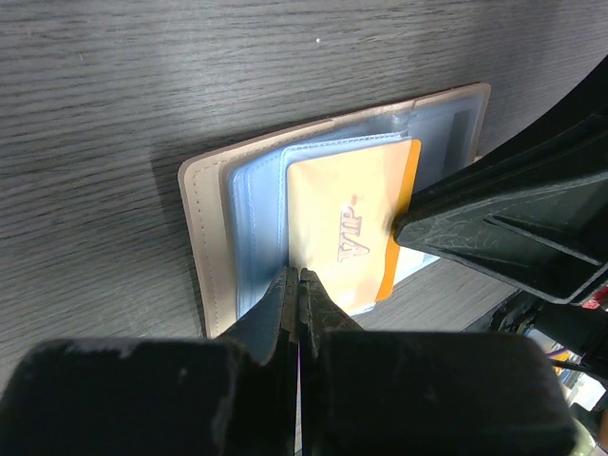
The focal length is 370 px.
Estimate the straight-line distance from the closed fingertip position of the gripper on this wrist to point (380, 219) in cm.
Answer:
4.2

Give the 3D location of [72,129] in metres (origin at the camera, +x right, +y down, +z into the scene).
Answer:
(-0.056, -0.024, 0.089)

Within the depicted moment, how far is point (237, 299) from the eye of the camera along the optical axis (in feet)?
0.46

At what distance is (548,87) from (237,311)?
0.22 meters

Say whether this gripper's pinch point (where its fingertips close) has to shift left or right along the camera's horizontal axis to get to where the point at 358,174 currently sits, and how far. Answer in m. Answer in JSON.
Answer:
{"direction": "right", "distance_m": 0.023}

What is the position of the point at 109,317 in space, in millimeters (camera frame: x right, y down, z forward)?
(-63, 28, 119)

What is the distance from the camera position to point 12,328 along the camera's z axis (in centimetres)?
10.3

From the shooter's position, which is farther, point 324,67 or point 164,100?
point 324,67

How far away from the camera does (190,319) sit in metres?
0.14

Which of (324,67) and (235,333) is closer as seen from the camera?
(235,333)

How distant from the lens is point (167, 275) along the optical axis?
0.410ft

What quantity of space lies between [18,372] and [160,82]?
3.26 inches

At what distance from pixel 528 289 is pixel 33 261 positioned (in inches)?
7.12

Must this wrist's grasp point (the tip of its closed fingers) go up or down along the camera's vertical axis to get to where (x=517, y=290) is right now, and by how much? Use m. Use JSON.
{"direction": "down", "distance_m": 0.046}

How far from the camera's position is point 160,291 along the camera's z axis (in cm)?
12.6

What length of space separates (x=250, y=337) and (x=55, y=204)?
0.06m

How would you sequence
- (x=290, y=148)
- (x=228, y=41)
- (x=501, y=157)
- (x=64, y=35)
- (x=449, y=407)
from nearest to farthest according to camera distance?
(x=449, y=407) → (x=64, y=35) → (x=228, y=41) → (x=290, y=148) → (x=501, y=157)

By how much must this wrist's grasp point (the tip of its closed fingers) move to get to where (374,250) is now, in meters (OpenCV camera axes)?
(0.034, -0.009, 0.016)

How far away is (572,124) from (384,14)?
0.08 meters

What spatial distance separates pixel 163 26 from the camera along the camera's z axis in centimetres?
9.1

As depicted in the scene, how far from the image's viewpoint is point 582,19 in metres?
0.21

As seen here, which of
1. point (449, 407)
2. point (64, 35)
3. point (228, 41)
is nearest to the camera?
point (449, 407)

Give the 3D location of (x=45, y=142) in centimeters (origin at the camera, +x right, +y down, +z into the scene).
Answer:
(-6.2, -2.1, 8.7)

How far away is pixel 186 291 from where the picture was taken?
0.436ft

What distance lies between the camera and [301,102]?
0.12 m

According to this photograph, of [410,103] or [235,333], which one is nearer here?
[235,333]

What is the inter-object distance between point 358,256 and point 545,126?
0.301 feet
